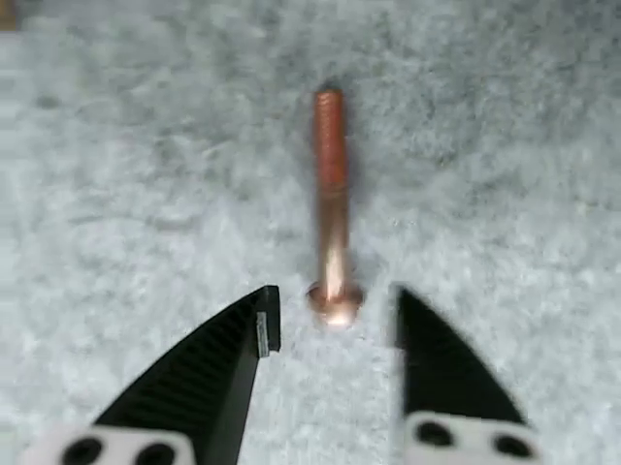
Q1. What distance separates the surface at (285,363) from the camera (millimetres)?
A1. Around 183 millimetres

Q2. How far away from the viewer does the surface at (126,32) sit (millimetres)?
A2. Around 135 millimetres

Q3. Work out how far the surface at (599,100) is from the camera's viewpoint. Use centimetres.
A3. Around 13.0 centimetres

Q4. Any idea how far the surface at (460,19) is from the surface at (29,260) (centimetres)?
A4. Around 17.3 centimetres

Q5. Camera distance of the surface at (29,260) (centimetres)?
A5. Around 17.3 centimetres

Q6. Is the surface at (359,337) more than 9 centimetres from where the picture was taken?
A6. Yes

